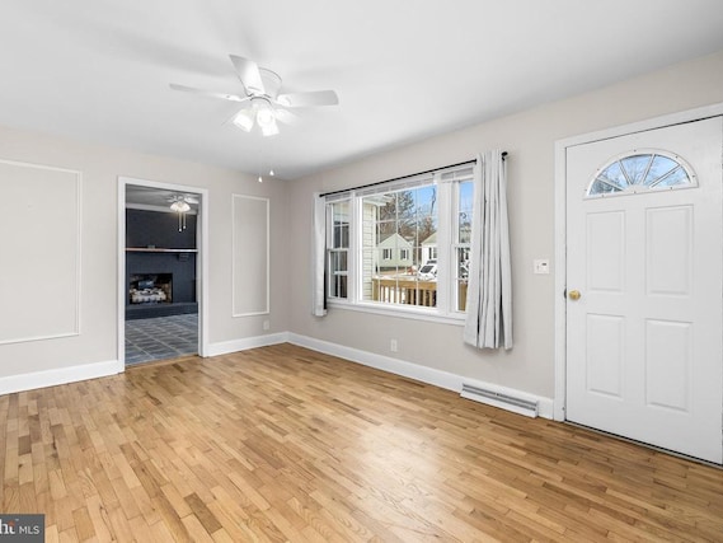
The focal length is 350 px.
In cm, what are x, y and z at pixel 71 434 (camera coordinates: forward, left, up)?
(258, 211, -118)

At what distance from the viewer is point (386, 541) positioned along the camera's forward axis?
5.19 feet

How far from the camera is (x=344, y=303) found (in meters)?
4.70

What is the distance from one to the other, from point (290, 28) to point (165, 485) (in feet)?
8.68

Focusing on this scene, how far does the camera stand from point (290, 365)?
14.2ft

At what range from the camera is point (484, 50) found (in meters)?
2.16

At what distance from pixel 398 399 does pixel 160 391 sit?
2323 millimetres

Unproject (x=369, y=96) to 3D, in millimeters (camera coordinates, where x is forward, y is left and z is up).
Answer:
(2761, -61, 1374)

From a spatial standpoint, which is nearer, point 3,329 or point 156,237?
point 3,329

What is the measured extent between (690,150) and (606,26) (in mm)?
1007

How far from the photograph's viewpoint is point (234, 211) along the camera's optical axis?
499 centimetres

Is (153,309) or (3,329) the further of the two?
(153,309)

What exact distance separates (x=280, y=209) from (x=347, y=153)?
1780 mm

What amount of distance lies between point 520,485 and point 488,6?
2.57 meters

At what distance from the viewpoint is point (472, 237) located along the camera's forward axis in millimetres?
3262

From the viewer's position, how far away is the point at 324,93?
2.24 metres

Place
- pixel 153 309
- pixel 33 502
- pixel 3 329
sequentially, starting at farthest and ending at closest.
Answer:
1. pixel 153 309
2. pixel 3 329
3. pixel 33 502

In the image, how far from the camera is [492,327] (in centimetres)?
307

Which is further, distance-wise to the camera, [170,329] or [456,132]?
[170,329]

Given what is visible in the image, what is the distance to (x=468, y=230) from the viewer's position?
347 centimetres

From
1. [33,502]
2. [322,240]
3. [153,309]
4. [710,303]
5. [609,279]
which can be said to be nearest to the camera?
[33,502]

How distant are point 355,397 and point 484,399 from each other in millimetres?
1177

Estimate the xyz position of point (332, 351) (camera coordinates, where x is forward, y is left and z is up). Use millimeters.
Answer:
(4827, 398, -1093)
